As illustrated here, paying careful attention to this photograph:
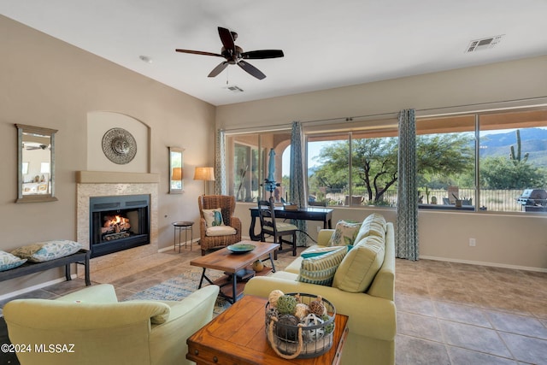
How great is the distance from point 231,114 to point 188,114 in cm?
102

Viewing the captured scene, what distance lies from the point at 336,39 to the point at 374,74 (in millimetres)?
1396

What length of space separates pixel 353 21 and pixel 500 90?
108 inches

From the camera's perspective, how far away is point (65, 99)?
331 centimetres

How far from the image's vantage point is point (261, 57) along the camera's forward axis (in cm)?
284

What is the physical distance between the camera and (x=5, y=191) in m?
2.80

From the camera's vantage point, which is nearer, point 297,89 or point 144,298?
point 144,298

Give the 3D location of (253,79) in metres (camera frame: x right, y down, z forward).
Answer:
(-0.36, -1.85, 4.43)

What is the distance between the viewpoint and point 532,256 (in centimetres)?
367

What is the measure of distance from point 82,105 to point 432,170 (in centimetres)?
558

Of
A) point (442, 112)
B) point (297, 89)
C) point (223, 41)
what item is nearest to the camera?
point (223, 41)

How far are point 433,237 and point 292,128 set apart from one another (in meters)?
3.22

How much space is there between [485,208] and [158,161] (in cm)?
566

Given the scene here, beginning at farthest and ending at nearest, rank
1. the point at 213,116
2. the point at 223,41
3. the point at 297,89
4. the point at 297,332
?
1. the point at 213,116
2. the point at 297,89
3. the point at 223,41
4. the point at 297,332

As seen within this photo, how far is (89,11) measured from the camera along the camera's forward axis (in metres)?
2.67

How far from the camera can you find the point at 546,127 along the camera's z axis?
3707 millimetres

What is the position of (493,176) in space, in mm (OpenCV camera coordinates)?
(3518, -96, 3957)

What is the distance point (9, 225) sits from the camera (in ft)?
9.27

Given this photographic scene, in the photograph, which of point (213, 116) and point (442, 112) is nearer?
point (442, 112)

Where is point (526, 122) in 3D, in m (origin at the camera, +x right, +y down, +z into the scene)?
(3.90, -0.92, 3.82)

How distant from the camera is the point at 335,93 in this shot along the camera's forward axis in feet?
16.0

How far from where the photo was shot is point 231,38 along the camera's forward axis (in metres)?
2.59

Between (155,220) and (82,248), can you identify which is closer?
(82,248)
